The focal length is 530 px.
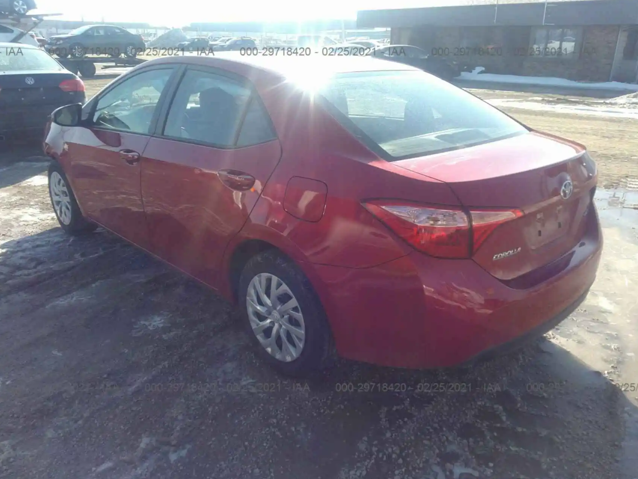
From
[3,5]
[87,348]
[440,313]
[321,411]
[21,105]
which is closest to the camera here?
[440,313]

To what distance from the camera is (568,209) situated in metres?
2.69

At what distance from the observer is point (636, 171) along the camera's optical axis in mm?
7296

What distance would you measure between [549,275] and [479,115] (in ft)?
3.87

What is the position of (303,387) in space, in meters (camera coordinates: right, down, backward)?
(-0.09, 0.82, -2.95)

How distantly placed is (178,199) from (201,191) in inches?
11.1

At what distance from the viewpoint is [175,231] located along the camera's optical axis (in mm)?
3518

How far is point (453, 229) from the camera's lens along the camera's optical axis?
2226mm

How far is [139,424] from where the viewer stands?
8.85ft

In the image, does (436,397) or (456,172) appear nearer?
(456,172)

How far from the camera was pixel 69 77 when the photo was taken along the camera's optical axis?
824 cm

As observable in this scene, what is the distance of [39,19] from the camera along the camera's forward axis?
17.5 metres

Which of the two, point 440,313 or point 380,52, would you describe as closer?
point 440,313

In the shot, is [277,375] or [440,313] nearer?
[440,313]

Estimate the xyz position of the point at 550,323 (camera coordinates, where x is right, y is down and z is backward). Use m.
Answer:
(1.14, 0.41, -2.60)

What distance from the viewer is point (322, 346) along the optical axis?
2.75 meters

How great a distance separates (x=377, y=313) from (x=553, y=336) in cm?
159

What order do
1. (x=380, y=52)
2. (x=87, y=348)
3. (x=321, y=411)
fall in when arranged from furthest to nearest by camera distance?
(x=380, y=52) > (x=87, y=348) > (x=321, y=411)

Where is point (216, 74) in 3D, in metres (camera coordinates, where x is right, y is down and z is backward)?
(-0.63, -1.02, -3.33)

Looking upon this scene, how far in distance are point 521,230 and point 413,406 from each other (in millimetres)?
1084

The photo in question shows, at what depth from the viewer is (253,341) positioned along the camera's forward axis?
10.4 feet

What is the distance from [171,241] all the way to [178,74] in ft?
3.65

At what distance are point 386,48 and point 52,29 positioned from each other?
56.4m
